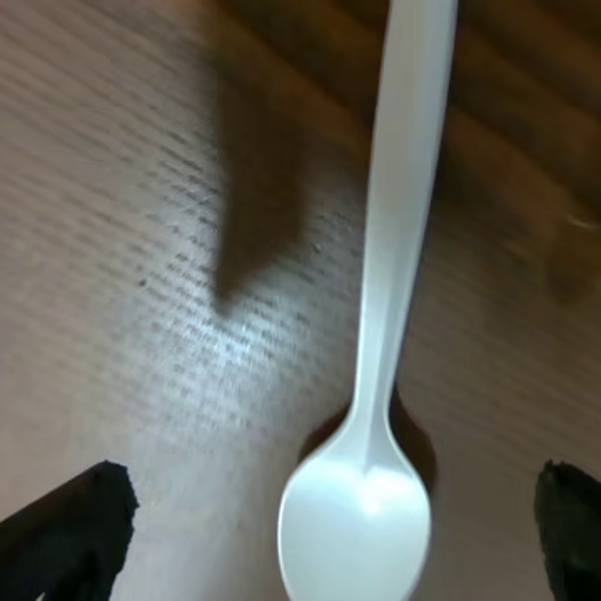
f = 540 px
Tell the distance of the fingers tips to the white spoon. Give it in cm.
~4 centimetres
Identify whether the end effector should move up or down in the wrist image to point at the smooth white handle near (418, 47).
up
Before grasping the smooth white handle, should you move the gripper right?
yes
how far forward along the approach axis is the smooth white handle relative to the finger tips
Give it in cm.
~3 centimetres
